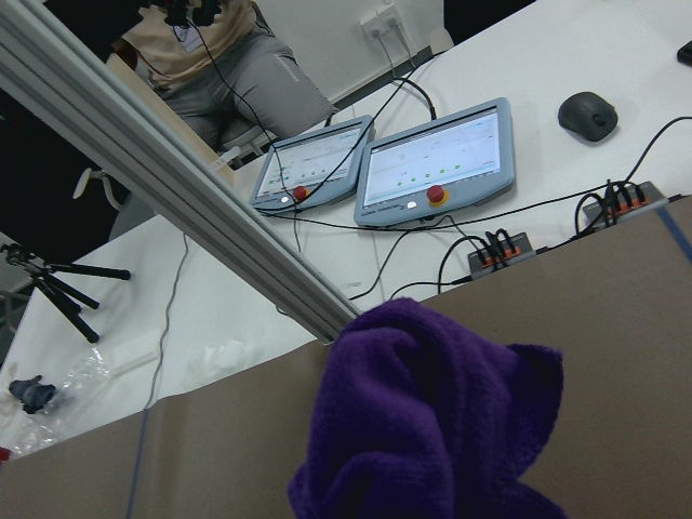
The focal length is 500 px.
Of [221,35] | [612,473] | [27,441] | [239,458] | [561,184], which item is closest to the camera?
[612,473]

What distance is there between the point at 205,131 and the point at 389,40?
3.775ft

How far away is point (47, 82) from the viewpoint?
0.372 meters

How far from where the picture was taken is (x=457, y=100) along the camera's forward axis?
1013 millimetres

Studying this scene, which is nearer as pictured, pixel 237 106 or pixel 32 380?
pixel 32 380

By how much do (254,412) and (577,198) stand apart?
0.562m

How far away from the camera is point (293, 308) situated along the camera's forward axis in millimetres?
603

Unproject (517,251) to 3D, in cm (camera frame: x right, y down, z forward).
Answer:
(24.0, -0.9, 70.6)

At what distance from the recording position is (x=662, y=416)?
451mm

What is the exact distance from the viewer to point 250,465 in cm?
65.8

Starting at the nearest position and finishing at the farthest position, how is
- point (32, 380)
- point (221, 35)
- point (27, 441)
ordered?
point (27, 441) < point (32, 380) < point (221, 35)

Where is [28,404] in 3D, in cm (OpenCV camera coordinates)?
(-74.9, 34.6, 117.1)

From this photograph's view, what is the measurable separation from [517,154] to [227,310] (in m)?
0.634

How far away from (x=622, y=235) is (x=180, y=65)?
1.320 m

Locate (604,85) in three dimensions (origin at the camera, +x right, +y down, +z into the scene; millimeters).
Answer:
(430, -287, 834)

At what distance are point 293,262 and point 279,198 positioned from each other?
0.575m

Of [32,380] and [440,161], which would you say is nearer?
[440,161]

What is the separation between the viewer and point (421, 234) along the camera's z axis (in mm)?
868

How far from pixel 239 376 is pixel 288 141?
25.63 inches

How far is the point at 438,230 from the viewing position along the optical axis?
2.783 ft

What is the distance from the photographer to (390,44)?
2.303m

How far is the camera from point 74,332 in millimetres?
1306

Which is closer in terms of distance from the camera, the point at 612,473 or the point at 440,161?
the point at 612,473
